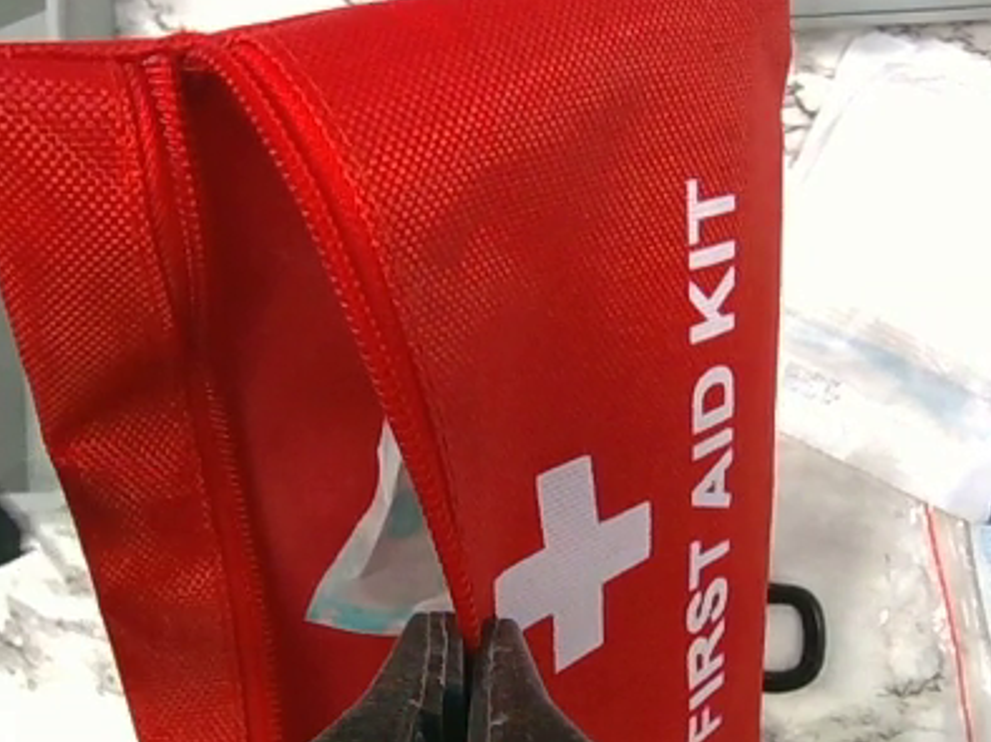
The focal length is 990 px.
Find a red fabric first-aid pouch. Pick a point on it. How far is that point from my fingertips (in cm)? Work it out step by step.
Where the fingertips would meet: pixel (472, 644), depth ~ 14.9 cm
Red fabric first-aid pouch: pixel (461, 225), depth ~ 12.6 cm
Ahead = object depth - fingertip depth = 12.6 - 14.9 = -2.3 cm
Right of the fingertips ~ 0.0 cm
Down from the fingertips ~ -5.6 cm
Straight-line distance = sqrt(ahead**2 + right**2 + down**2) = sqrt((-2.3)**2 + 0.0**2 + (-5.6)**2) = 6.1 cm
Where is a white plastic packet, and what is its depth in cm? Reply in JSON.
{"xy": [974, 204], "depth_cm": 27.0}
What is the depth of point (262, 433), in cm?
15.4
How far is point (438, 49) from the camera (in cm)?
12.6
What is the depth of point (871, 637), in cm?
28.6
